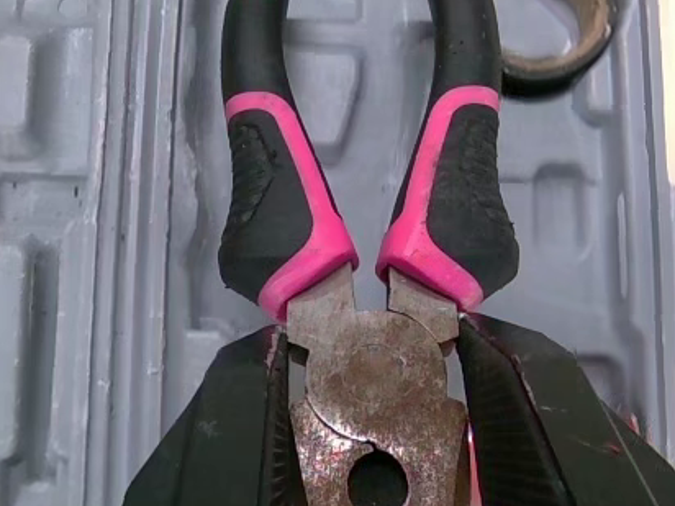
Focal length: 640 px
(1) Depth estimate for the tape roll at (546,4), please.
Solution: Roughly 173 millimetres
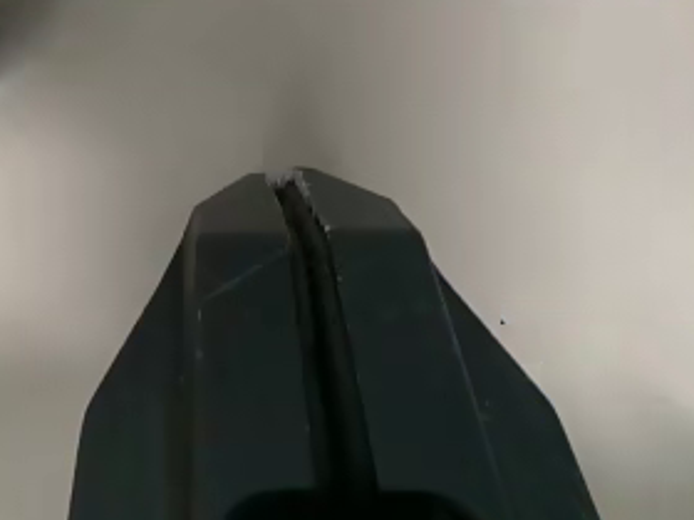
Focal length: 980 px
(2) Depth estimate for point (469,404), please.
Solution: Roughly 68 millimetres
